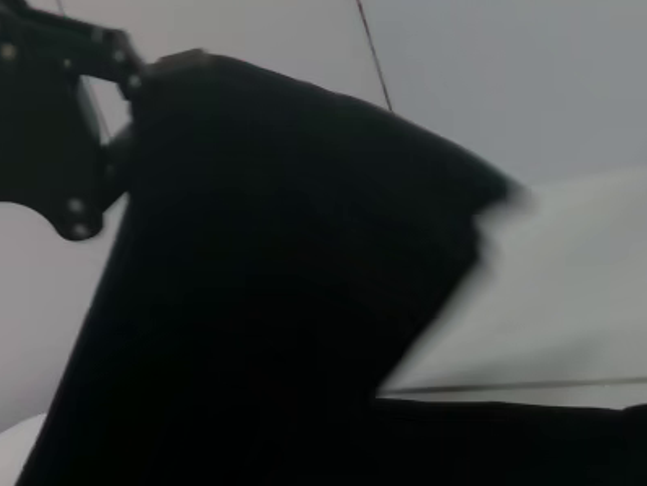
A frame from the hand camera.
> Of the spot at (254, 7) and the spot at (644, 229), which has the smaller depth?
the spot at (644, 229)
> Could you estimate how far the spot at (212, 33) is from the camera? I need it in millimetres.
~1119 millimetres
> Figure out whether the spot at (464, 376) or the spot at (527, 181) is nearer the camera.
the spot at (464, 376)
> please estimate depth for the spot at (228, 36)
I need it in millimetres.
~1134 millimetres
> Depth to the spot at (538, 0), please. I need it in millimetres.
~1107 millimetres
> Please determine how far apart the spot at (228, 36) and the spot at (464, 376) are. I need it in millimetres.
~648 millimetres
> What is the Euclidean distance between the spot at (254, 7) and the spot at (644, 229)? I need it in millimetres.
~555 millimetres
